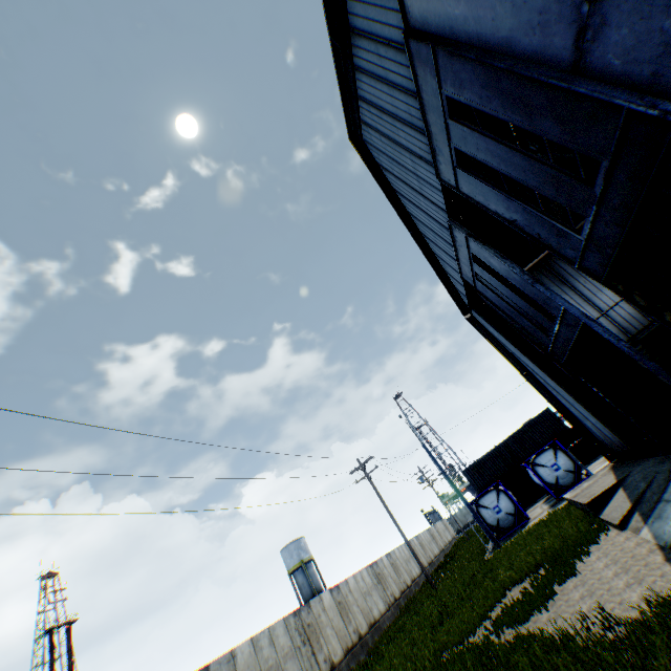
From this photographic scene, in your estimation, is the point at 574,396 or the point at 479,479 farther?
the point at 479,479

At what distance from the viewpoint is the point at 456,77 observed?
7488 mm

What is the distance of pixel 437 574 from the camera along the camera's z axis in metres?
29.6

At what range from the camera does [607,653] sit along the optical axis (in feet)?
16.1

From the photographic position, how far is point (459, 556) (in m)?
31.2

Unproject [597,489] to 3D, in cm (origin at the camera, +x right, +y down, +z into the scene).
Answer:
(1133, 665, 1453)

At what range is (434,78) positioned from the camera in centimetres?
812

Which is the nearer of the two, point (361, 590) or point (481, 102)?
point (481, 102)

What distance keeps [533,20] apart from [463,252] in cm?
971

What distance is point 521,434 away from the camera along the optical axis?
38.0 m

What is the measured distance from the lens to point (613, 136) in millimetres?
5492

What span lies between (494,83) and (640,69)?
2.69 metres

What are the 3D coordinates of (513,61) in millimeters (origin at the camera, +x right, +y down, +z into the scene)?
(3242, -5002, 6121)

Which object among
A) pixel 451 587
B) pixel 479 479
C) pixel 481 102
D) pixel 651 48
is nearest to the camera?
pixel 651 48

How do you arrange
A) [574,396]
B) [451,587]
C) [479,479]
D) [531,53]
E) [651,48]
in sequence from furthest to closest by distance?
[479,479], [451,587], [574,396], [531,53], [651,48]

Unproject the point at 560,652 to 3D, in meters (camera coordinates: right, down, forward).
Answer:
(3.96, 5.59, 5.91)

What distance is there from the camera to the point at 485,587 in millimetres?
14000

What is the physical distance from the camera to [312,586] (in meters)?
46.8

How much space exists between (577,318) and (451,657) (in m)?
10.8

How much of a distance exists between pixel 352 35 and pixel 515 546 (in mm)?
22028

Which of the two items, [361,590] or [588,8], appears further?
[361,590]

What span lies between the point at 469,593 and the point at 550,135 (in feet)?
58.2

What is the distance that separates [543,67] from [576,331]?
831 centimetres
